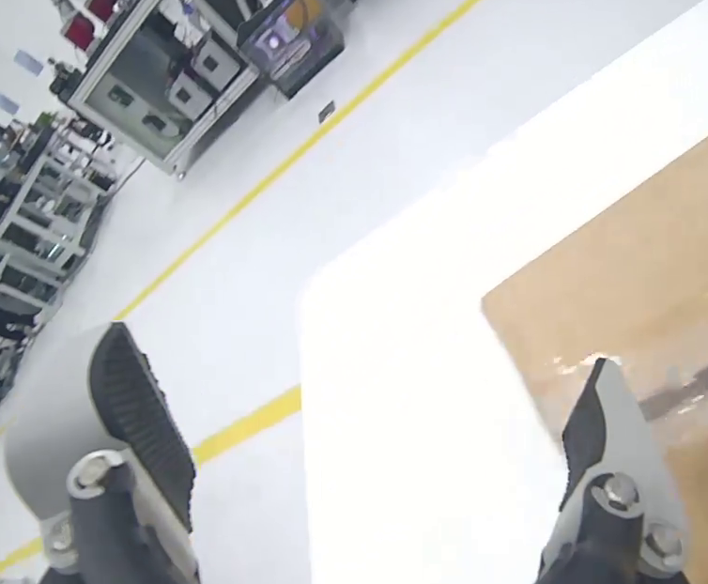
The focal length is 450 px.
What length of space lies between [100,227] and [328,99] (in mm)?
3353

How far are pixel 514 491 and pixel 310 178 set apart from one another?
203.7cm

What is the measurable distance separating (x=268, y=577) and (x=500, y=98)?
1.75 metres

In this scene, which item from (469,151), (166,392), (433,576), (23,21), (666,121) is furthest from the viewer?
(23,21)

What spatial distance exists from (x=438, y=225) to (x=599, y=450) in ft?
1.70

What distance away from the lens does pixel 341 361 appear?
0.59 meters

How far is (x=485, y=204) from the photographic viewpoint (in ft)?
1.83

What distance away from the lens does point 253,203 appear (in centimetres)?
255.3

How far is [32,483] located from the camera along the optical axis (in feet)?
0.28

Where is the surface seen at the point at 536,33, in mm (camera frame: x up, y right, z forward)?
(943, 666, 1687)

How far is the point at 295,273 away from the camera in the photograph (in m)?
1.93

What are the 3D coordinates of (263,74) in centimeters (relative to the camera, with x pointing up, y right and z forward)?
(129.6, -54.1, 281.6)

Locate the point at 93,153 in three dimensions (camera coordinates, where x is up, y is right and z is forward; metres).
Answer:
(1.660, -3.127, 5.553)

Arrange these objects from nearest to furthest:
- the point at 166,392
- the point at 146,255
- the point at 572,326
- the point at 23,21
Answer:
the point at 572,326 < the point at 166,392 < the point at 146,255 < the point at 23,21

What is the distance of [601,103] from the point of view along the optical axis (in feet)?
1.69

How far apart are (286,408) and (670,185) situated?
144.8 centimetres

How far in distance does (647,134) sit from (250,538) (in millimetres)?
1438

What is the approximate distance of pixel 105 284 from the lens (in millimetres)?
3721

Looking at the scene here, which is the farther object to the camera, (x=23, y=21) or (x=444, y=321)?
(x=23, y=21)

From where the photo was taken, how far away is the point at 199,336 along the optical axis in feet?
7.30

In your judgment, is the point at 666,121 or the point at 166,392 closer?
the point at 666,121

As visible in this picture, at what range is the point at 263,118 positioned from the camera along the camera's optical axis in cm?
307.0

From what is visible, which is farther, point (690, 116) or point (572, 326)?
point (690, 116)
